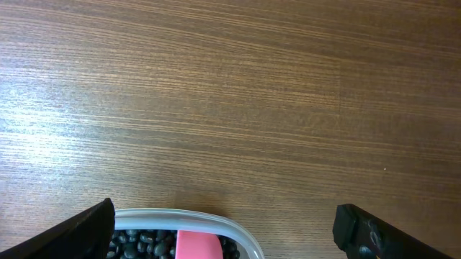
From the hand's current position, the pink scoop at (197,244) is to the left.
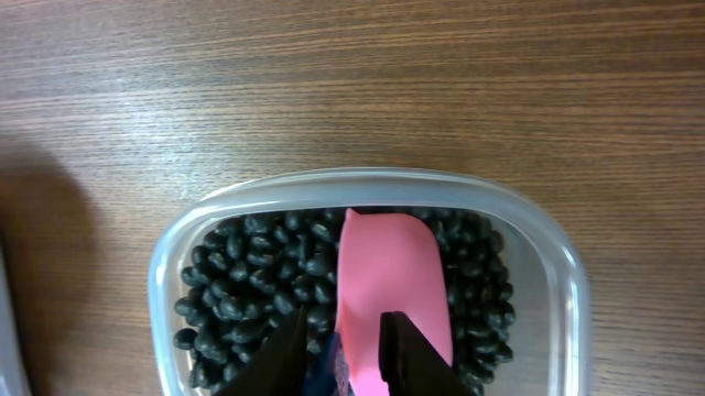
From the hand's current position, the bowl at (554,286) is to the right.
